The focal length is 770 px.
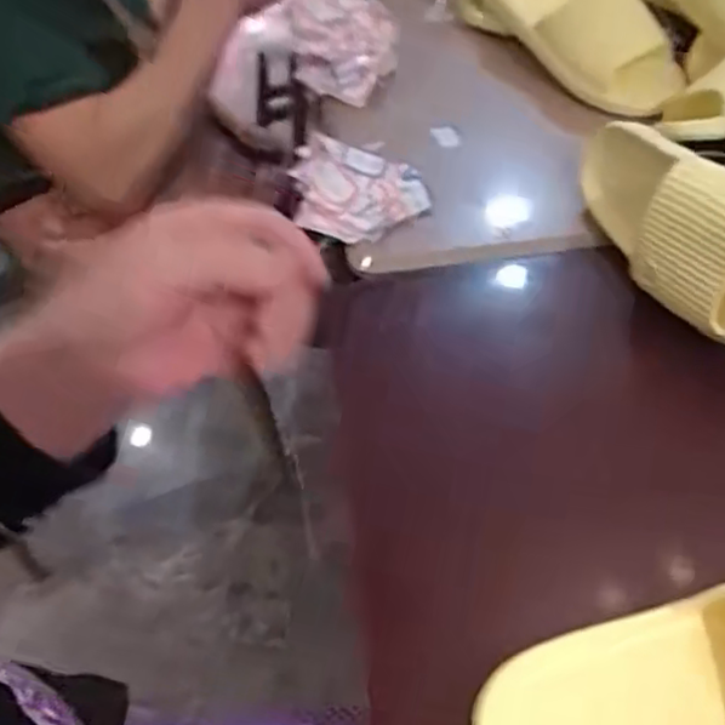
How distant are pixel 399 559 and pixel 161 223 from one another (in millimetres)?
504

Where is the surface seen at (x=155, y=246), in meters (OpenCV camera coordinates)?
(-0.078, -0.046, 0.347)

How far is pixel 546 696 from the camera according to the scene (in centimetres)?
35.2

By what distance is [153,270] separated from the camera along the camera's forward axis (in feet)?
1.134

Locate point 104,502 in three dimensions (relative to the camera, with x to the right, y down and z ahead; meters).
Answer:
(-0.388, 0.230, 1.373)

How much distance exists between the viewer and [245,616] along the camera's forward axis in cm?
128.7

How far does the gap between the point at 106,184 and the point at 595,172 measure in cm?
48.8

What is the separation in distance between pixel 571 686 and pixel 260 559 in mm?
1014

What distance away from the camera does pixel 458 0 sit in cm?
85.2

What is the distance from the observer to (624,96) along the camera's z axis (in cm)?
76.1

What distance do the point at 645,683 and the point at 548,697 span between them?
0.051 m

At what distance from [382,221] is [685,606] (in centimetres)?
40.4

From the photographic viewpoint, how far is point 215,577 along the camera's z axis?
132.2cm

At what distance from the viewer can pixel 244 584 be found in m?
1.313

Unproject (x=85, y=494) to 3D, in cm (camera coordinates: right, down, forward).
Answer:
(-41.8, 21.7, 138.1)

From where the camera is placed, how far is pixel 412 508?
2.464 feet

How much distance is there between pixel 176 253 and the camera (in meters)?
0.347

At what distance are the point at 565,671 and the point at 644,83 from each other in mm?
611
